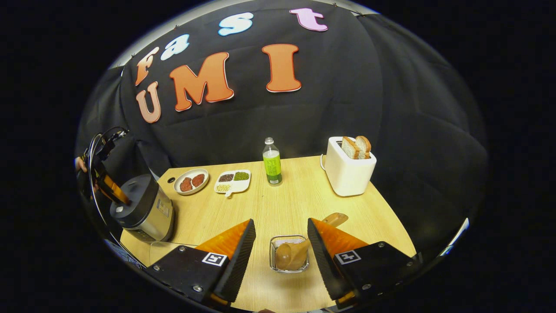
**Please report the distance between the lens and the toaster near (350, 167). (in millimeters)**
362 millimeters

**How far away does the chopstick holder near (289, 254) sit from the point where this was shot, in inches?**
7.4 inches

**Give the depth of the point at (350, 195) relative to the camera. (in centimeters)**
42.7 centimeters

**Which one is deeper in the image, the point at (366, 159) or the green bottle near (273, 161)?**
The green bottle near (273, 161)

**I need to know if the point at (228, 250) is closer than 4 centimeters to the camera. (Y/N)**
N

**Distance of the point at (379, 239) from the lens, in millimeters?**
241 millimeters

